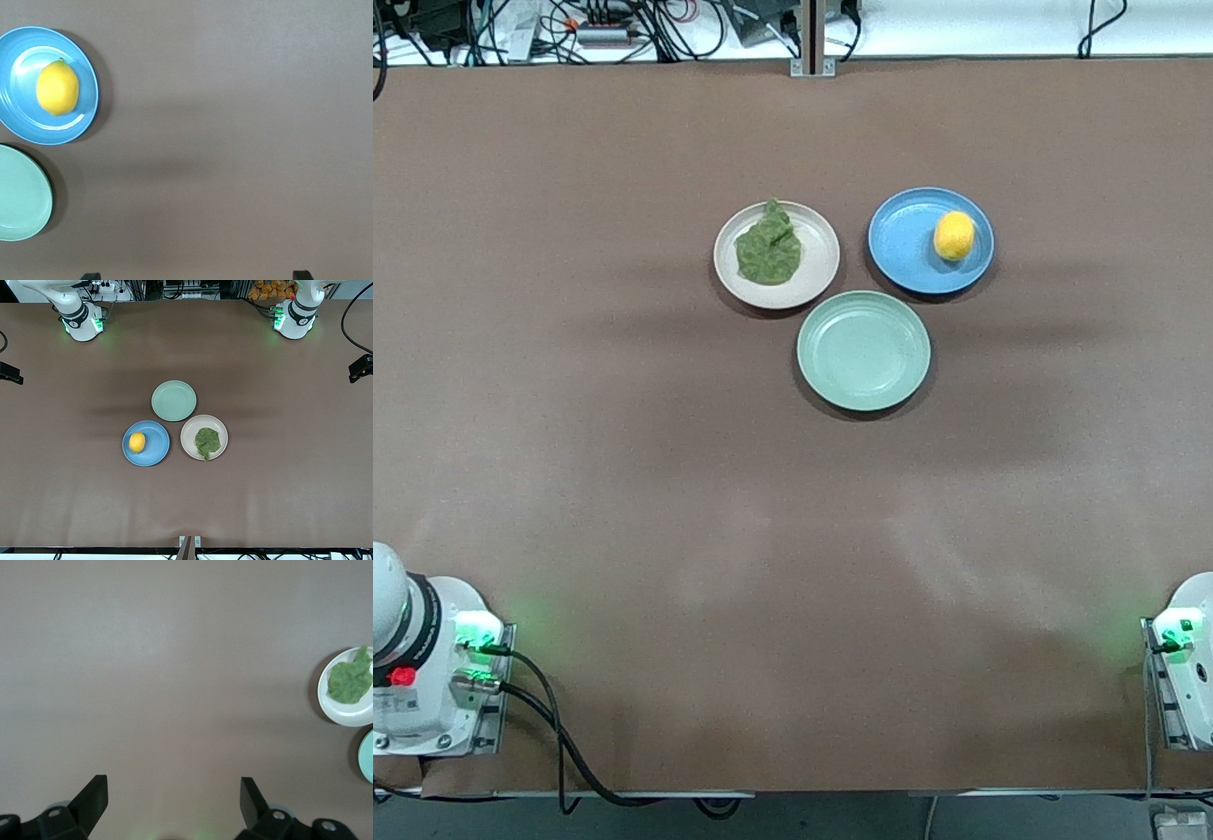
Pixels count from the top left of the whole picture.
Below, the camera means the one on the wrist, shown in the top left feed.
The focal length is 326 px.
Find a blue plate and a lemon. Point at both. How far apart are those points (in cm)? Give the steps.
Blue plate: pixel (13, 114), depth ~ 57.1 cm
Lemon: pixel (58, 87), depth ~ 50.7 cm
Difference across the image ~ 11.8 cm
Depth difference = 57.1 - 50.7 = 6.4 cm
Total distance = sqrt(difference across the image**2 + depth difference**2) = sqrt(11.8**2 + 6.4**2) = 13.4 cm
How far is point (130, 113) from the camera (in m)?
0.575
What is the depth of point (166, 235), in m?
0.639
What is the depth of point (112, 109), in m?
0.575
